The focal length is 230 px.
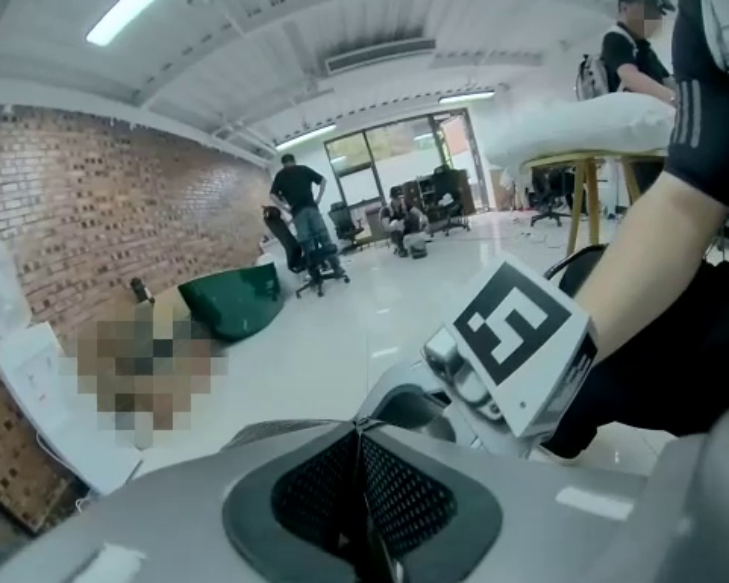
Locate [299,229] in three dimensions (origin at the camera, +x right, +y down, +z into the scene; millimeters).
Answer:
(-786, -769, 2708)

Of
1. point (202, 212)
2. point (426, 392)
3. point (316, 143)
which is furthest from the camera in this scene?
point (316, 143)

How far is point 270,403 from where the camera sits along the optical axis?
3.271 feet

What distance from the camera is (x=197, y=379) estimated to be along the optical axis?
4.295 feet

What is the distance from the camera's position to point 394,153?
5.079 meters

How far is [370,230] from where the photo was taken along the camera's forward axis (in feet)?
15.982

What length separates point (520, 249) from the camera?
2.091 metres

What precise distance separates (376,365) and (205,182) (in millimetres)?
3186

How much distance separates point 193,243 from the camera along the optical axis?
213.0cm

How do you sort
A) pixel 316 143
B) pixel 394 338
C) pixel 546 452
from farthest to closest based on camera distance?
pixel 316 143 → pixel 394 338 → pixel 546 452

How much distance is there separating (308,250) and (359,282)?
691mm

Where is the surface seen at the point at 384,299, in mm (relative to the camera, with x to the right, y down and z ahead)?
(161, 60, 1866)

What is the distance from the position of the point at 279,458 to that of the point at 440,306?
1497mm

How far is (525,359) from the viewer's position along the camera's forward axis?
0.099 metres

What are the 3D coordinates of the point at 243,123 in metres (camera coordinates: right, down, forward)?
(-1.870, -2.725, 2.973)

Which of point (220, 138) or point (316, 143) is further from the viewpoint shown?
point (316, 143)

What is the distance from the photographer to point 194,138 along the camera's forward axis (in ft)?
7.758

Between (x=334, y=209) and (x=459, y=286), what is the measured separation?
3948 millimetres

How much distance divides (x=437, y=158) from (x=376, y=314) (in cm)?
518.0

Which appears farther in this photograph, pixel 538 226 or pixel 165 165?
pixel 538 226

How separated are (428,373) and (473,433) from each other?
0.060m

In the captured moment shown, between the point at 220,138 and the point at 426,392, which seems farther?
the point at 220,138

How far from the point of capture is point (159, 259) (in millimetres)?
1644
